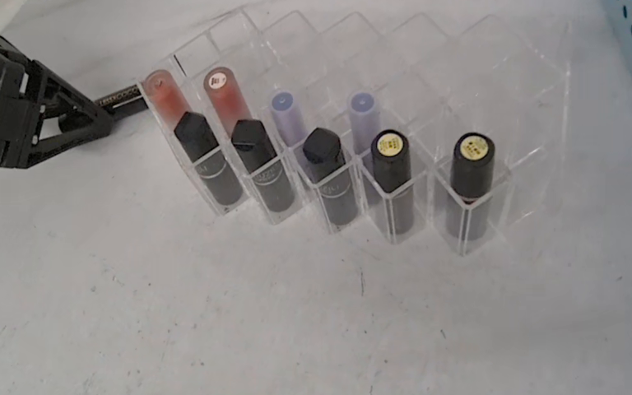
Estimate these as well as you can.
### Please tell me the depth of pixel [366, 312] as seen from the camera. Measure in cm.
33.5 centimeters

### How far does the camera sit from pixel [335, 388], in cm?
31.8 centimeters

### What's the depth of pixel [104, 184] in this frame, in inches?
16.1 inches

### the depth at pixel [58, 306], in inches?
14.6 inches

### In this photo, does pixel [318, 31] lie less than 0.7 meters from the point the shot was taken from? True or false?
True

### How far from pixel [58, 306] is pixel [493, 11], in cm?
36.8 centimeters

